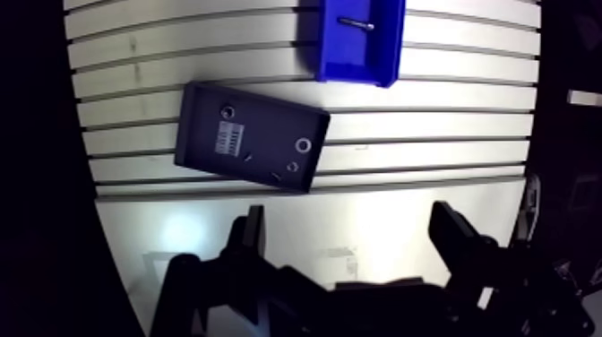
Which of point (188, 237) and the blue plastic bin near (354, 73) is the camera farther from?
point (188, 237)

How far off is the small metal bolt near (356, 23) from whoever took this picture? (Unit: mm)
443

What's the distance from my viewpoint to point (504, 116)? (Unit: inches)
19.9

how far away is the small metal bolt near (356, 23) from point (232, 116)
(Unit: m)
0.220

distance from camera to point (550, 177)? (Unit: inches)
63.7

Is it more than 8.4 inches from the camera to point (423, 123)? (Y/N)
Y.

